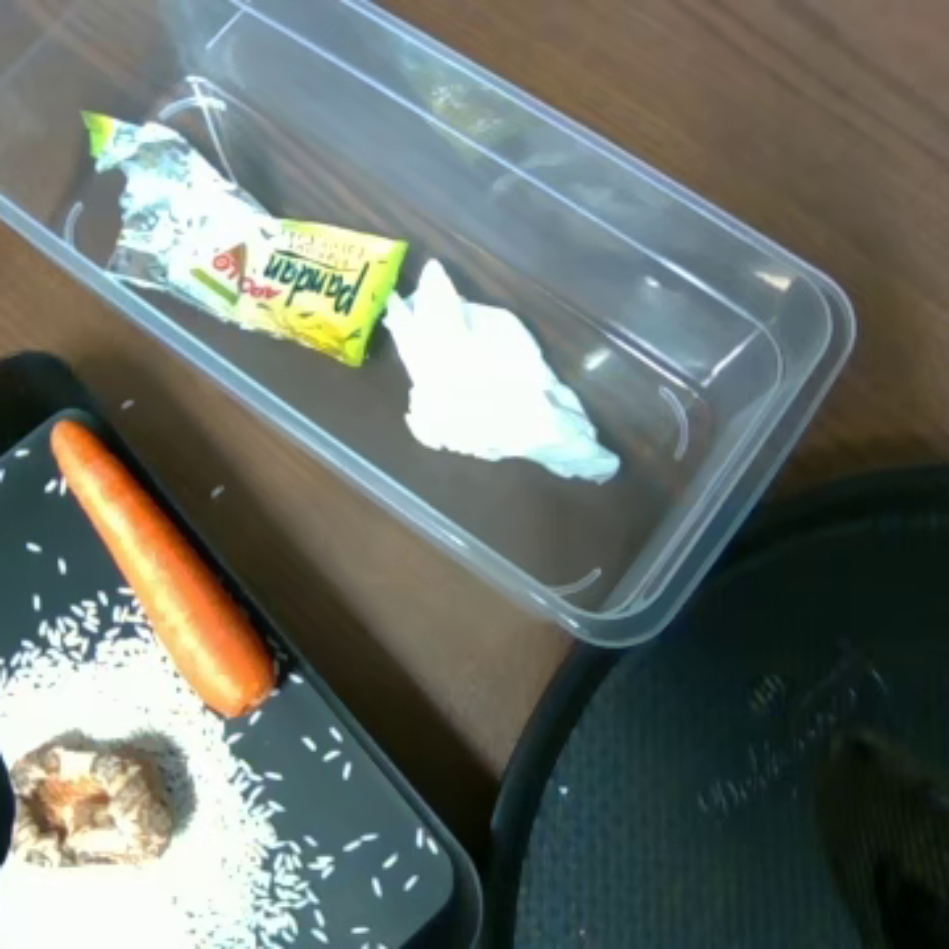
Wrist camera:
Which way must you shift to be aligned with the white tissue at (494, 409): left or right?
right
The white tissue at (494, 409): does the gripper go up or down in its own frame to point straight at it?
down
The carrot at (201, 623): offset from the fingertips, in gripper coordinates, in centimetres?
left 7.6 cm / down 11.1 cm / forward 18.1 cm
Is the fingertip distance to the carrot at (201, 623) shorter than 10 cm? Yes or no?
no
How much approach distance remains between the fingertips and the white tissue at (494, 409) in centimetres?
22.0 cm
